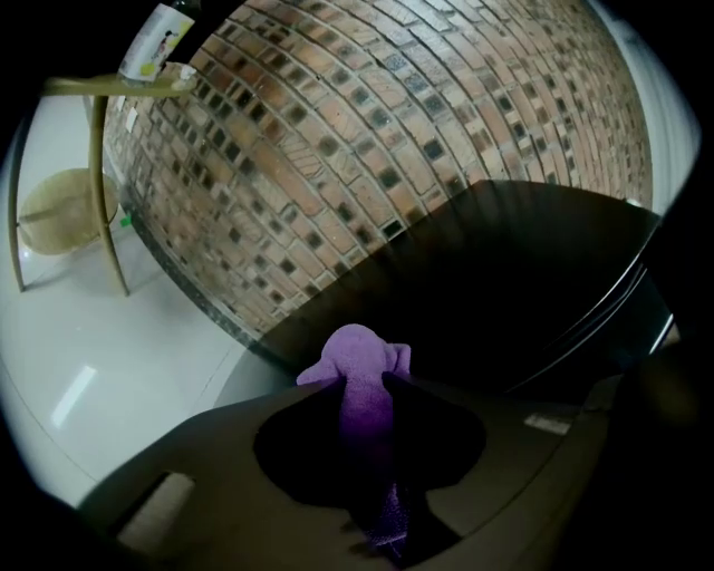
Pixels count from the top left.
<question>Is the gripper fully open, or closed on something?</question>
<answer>Closed on something</answer>
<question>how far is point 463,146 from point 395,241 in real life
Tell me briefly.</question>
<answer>~28 centimeters</answer>
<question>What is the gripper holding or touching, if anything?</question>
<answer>It is holding a piece of purple cloth between its dark fingers.</answer>
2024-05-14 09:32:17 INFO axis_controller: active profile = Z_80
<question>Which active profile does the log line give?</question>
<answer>Z_80</answer>
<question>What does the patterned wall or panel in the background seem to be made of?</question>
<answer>Brick or brick-look tiles</answer>
